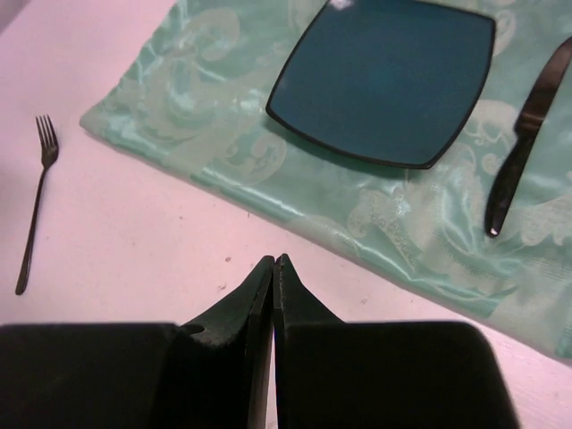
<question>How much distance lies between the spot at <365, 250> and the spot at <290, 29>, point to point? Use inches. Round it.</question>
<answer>The real-world distance between the spot at <365, 250> and the spot at <290, 29> is approximately 11 inches.</answer>
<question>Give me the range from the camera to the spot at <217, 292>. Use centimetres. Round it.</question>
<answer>In this image, the depth of the spot at <217, 292> is roughly 33 centimetres.</answer>
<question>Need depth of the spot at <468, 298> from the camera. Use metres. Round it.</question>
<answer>The camera sees the spot at <468, 298> at a depth of 0.27 metres.</answer>
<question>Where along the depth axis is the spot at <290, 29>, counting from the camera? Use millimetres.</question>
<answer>From the lens, the spot at <290, 29> is about 399 millimetres away.</answer>
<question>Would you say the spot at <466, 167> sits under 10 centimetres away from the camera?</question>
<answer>No.</answer>
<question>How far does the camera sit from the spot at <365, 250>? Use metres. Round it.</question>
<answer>The depth of the spot at <365, 250> is 0.30 metres.</answer>
